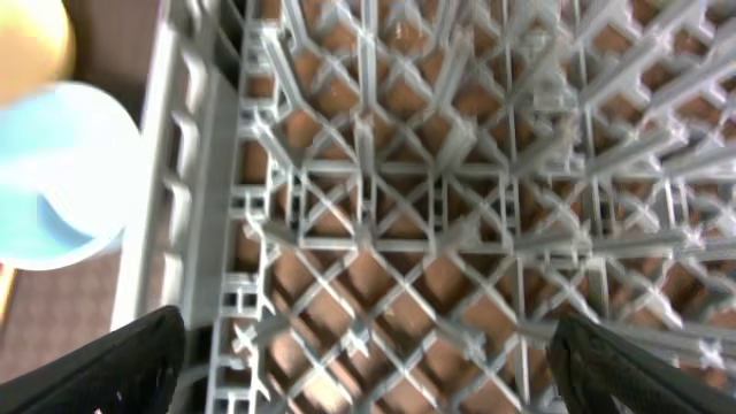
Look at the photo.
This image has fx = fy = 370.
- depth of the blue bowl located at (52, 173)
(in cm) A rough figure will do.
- 27 cm.
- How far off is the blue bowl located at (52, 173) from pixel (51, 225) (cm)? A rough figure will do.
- 4 cm.
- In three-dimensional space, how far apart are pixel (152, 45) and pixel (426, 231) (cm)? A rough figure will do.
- 27 cm.
